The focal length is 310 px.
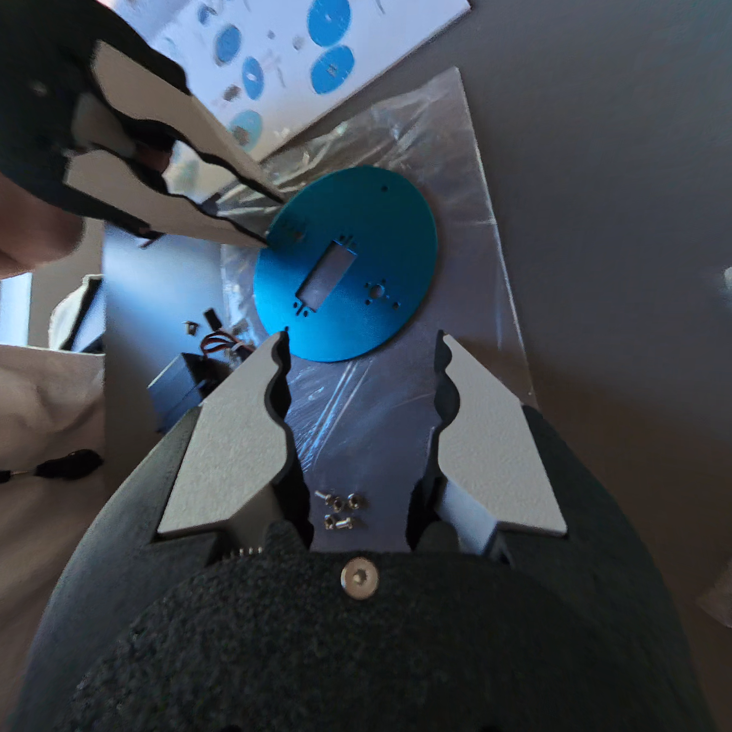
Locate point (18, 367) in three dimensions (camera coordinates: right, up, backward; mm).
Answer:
(-356, -2, -315)

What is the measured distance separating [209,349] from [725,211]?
265mm

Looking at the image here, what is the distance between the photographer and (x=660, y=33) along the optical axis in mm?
136

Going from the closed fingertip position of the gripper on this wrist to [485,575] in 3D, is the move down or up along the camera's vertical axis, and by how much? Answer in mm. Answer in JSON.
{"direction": "down", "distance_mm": 49}

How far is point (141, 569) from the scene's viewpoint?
2.13 inches

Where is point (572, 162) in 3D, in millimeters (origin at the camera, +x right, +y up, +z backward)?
(96, 95, -143)

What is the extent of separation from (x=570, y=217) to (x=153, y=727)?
0.19 meters

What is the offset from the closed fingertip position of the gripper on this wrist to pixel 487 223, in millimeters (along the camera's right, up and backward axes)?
(62, 56, -1)

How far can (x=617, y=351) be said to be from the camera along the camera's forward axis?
0.413 feet

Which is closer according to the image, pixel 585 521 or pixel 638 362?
pixel 585 521

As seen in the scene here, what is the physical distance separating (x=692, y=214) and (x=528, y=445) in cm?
12.9

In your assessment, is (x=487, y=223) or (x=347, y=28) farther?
(x=347, y=28)

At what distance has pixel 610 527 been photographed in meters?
0.06

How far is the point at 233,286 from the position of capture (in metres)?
0.21

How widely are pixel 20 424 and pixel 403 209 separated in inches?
15.70

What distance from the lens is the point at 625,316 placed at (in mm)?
127

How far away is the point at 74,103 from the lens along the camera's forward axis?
150 millimetres

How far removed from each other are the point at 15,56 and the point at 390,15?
0.661 ft

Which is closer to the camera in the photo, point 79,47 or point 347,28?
point 79,47

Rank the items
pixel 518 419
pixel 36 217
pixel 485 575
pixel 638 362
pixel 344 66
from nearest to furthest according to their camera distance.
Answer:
pixel 485 575
pixel 518 419
pixel 638 362
pixel 36 217
pixel 344 66

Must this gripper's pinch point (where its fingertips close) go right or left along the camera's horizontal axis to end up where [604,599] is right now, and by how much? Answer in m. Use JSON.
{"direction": "right", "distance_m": 0.040}

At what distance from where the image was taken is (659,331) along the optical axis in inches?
4.79

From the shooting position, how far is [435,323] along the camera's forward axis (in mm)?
157

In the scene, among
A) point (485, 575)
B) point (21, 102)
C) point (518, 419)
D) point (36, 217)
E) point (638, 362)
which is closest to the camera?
point (485, 575)

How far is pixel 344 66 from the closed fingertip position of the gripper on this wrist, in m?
0.19

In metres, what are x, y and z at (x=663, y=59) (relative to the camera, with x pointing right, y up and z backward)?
(0.130, 0.134, -0.134)

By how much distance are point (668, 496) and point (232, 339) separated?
0.23 m
